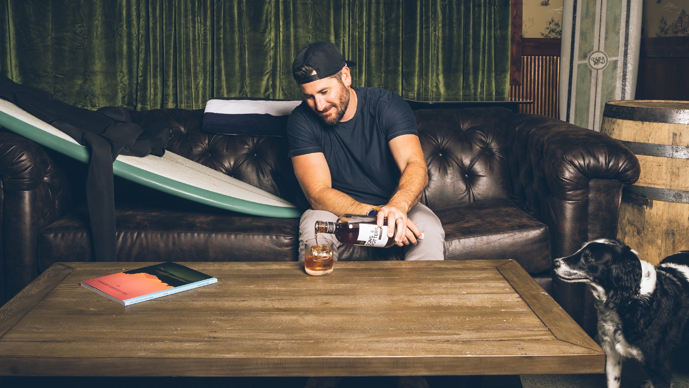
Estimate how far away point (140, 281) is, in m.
1.303
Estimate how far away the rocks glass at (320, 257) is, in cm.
137.1
